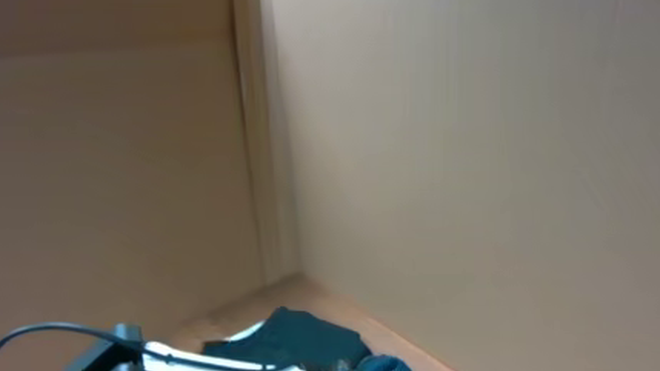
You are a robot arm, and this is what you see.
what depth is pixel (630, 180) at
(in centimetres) Pixel (630, 180) sits about 56.5 cm away.
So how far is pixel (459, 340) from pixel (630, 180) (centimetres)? 47.3 cm
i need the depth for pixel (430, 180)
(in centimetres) Around 83.7 cm.
